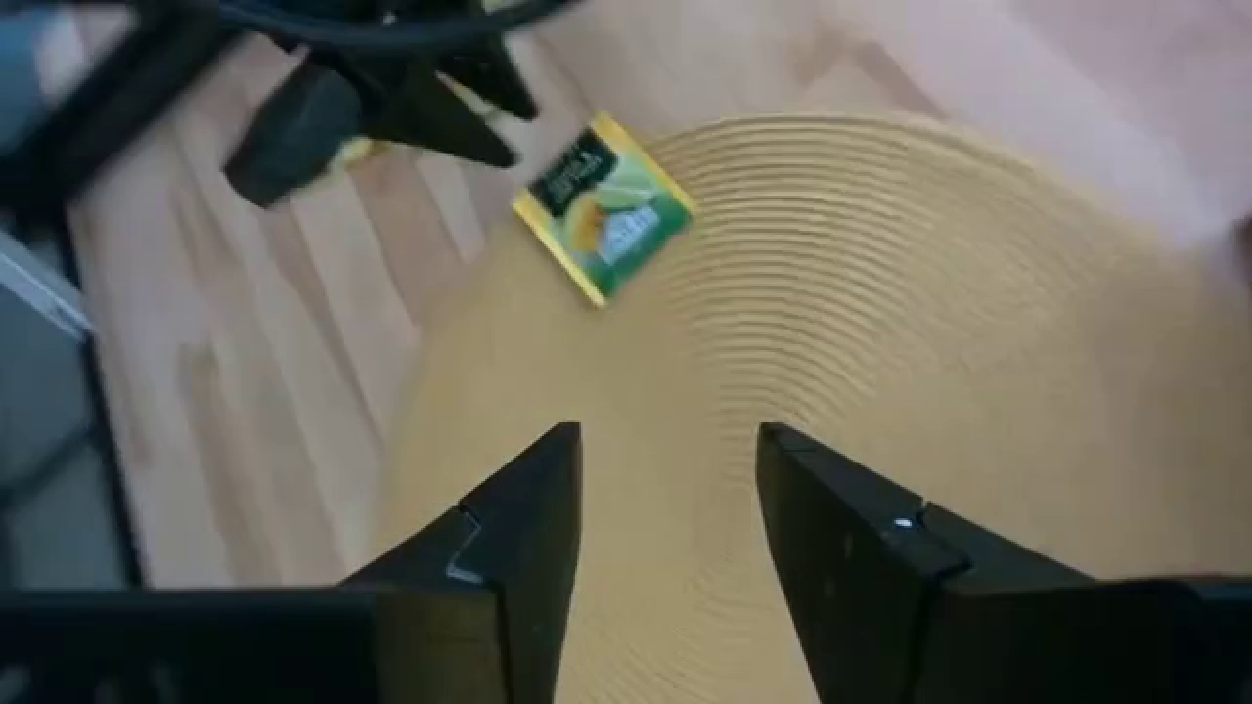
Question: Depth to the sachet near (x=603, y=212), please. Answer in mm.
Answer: 306 millimetres.

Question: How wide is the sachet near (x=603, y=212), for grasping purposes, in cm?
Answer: 6.7 centimetres.

